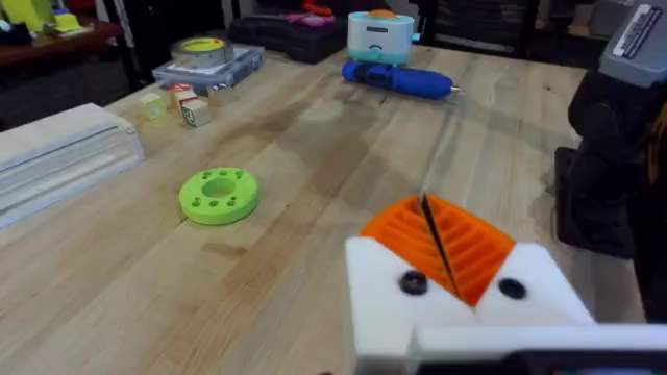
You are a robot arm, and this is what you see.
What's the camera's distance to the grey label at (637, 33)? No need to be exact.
0.3 metres
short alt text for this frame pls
Gripper over a wooden workbench with scattered parts
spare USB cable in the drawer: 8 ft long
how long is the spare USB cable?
8 ft
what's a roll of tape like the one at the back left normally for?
Sticking or sealing things together
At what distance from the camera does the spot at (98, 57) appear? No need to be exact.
3.4 metres
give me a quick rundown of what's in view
A wooden tabletop seen past a white gripper with orange ribbed fingers. A lime green ring with holes sits on the left, with a white object and some small blocks near it. Further back are a blue handheld tool, a roll of tape on a clear case, and a white and light blue item with an orange top.
